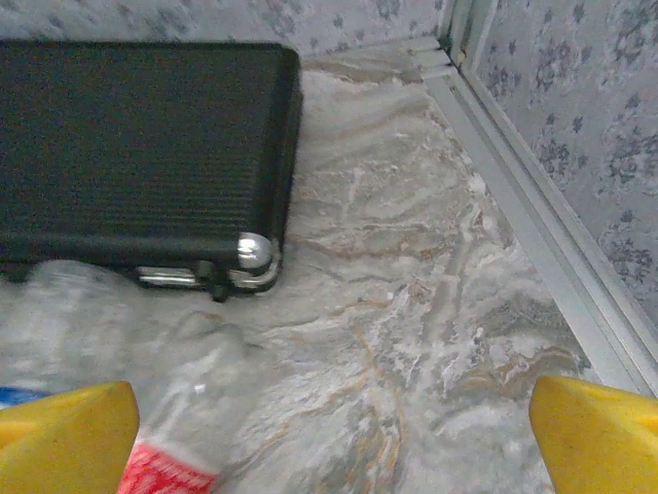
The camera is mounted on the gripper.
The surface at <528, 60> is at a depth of 38.3 cm.
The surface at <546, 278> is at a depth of 28.6 cm.
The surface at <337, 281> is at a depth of 28.7 cm.
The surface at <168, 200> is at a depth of 24.7 cm.
